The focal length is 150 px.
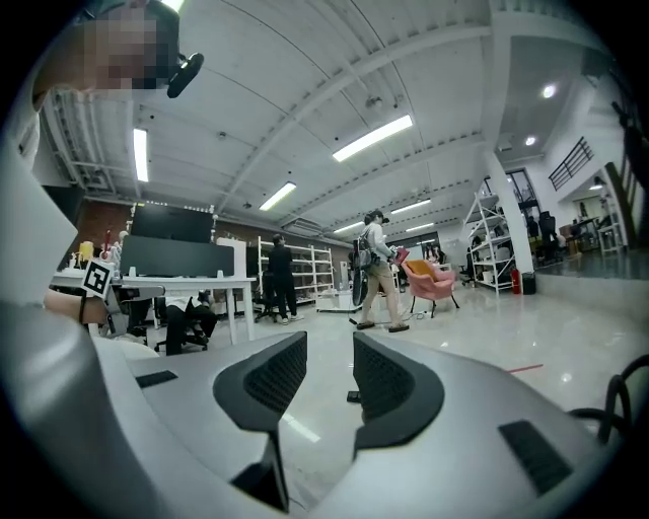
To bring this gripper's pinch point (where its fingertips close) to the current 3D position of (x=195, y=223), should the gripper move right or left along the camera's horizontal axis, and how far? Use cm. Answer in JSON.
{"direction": "left", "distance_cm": 102.5}

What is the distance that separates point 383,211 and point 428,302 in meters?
3.196

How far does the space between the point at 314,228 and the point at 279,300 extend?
319.3 centimetres

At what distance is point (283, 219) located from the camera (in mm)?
4896

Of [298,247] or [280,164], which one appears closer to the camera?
[280,164]

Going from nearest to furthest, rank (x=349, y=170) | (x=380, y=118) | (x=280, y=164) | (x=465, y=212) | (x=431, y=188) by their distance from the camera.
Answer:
(x=380, y=118)
(x=280, y=164)
(x=349, y=170)
(x=431, y=188)
(x=465, y=212)

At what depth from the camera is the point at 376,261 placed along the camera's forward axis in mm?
1782

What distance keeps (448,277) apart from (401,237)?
3245 mm

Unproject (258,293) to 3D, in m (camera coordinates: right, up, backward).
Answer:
(-1.763, -0.912, -3.574)

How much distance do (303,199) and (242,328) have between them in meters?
3.333

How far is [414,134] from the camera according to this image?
198.3 cm

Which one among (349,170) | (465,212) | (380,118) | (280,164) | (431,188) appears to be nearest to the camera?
(380,118)

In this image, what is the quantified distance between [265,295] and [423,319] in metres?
2.712

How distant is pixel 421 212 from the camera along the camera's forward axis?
4.814m

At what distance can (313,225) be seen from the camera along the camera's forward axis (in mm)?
5125

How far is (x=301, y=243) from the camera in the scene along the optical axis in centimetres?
528.2

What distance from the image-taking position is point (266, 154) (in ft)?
7.439

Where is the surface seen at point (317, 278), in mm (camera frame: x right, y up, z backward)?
(-370, -737, -5253)

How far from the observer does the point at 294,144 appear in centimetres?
215.5

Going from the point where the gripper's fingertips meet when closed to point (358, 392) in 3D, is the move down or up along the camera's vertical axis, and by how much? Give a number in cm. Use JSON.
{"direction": "down", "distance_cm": 69.3}

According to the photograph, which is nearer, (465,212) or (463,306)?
(463,306)

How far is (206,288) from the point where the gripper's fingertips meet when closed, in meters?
1.189

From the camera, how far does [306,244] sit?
5395 millimetres

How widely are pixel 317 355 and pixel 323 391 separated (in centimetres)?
54.2

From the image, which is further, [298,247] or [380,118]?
[298,247]

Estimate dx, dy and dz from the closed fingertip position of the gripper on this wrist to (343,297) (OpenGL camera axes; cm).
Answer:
(29.8, -75.2, -286.3)

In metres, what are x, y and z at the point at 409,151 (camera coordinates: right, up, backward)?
(1.545, 2.028, -2.393)
